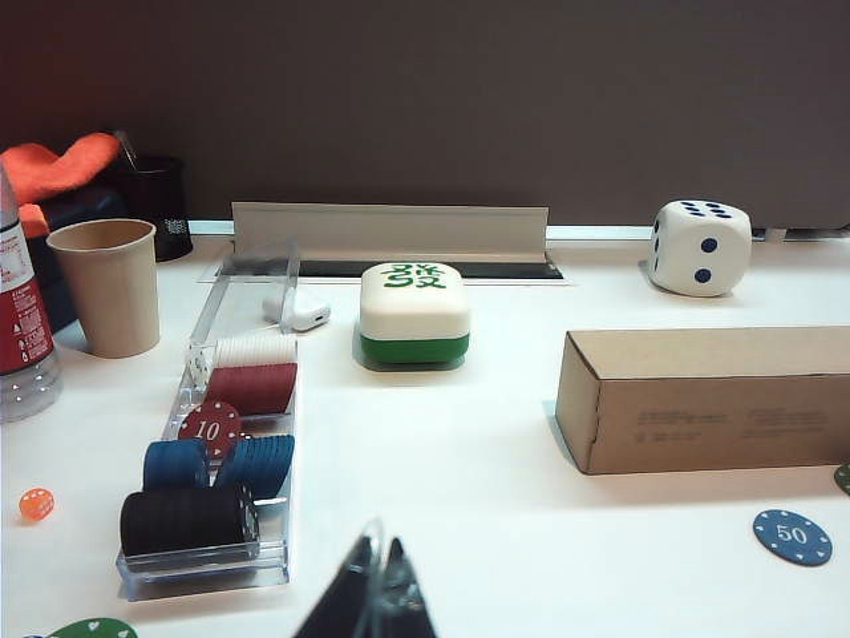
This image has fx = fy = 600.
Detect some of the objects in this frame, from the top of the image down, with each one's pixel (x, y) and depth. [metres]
1. black mesh pen holder: [153, 192]; 0.637 m
2. white die: [697, 247]; 0.601 m
3. brown paper cup: [108, 266]; 0.438 m
4. clear plastic chip tray: [234, 305]; 0.557 m
5. plastic bottle: [29, 367]; 0.395 m
6. red poker chip: [268, 388]; 0.389 m
7. brown cardboard box: [639, 400]; 0.350 m
8. red poker chip: [217, 423]; 0.370 m
9. orange die: [36, 504]; 0.321 m
10. blue poker chip: [790, 536]; 0.327 m

